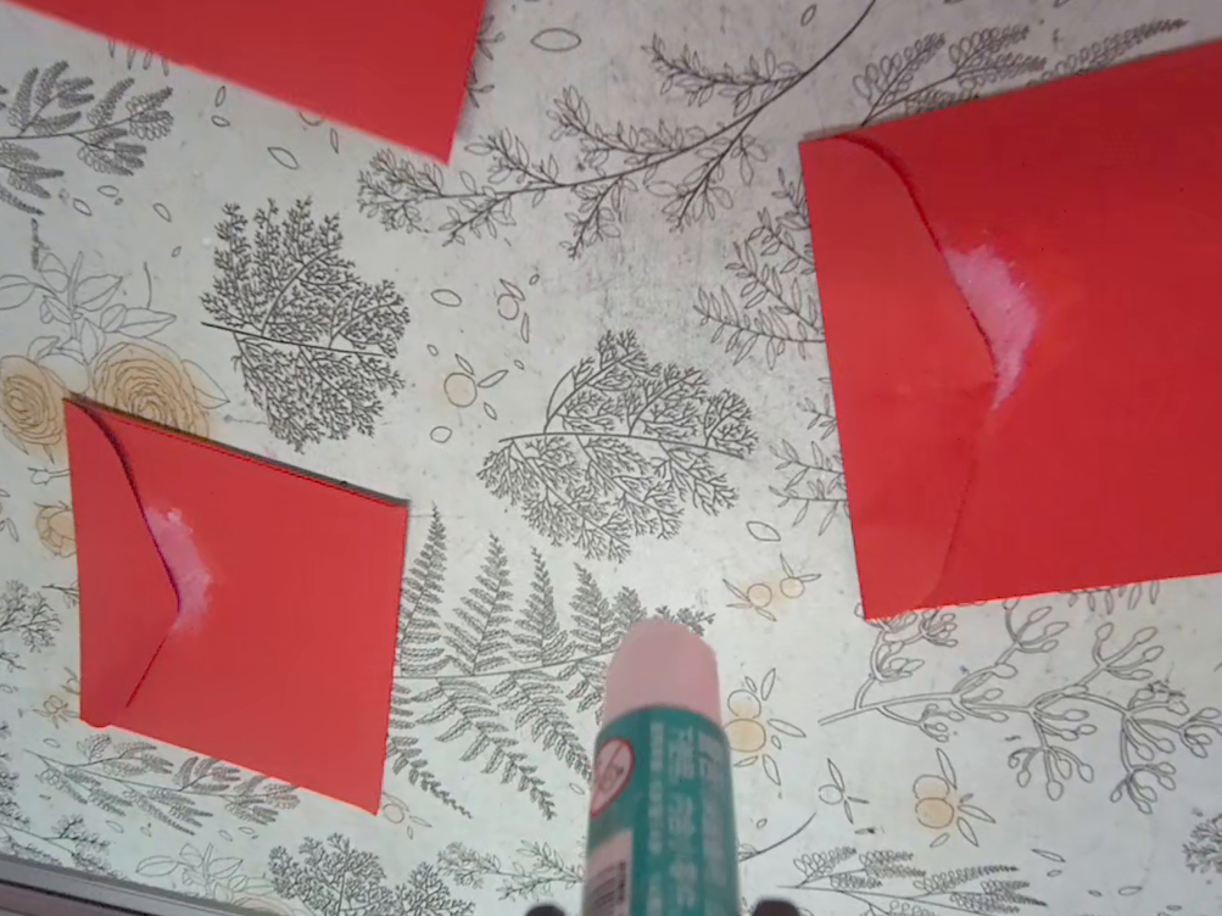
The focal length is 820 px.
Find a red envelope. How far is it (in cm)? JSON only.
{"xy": [1088, 245], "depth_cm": 18.4}
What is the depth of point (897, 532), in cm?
21.4
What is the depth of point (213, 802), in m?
0.283
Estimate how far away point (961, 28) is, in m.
0.175
